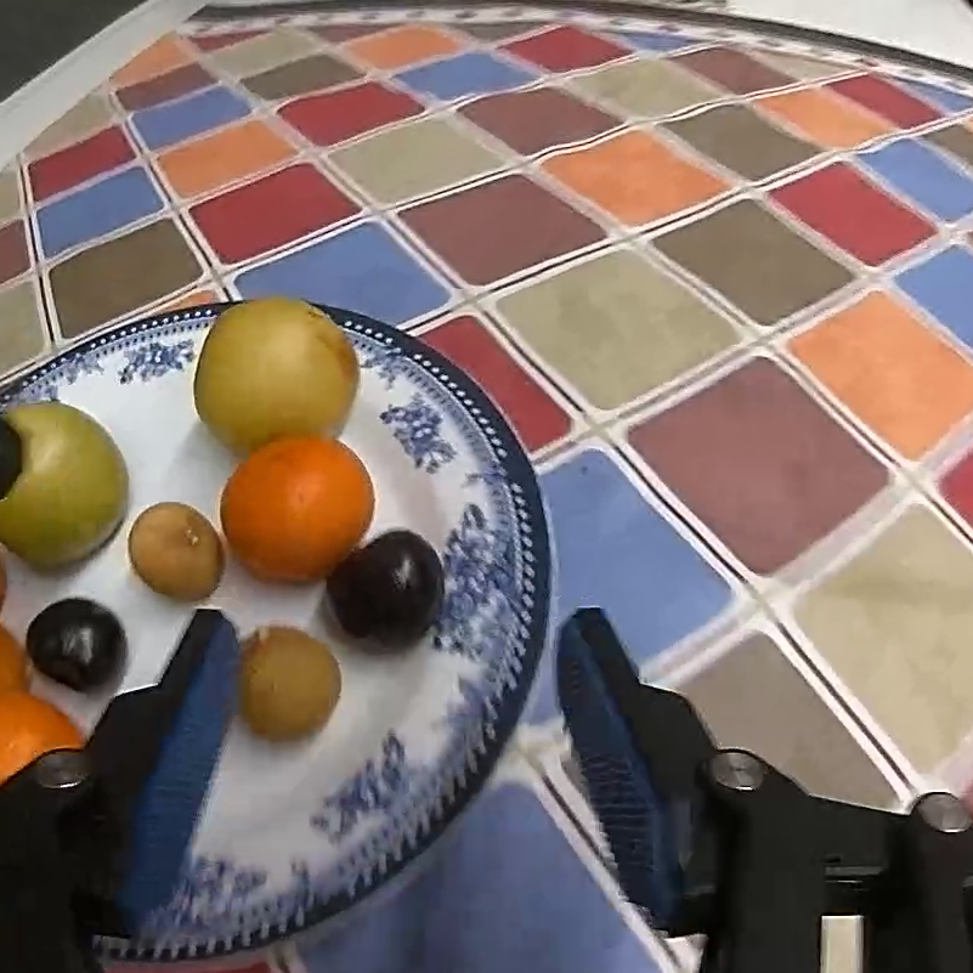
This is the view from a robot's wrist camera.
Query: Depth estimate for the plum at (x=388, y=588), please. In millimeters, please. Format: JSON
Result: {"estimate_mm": 176}
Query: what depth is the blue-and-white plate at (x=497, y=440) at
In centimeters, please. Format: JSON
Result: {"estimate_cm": 21}
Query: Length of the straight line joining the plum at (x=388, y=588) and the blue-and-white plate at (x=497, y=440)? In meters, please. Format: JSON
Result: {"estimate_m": 0.06}
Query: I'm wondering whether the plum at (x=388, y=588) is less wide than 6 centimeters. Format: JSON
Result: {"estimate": true}
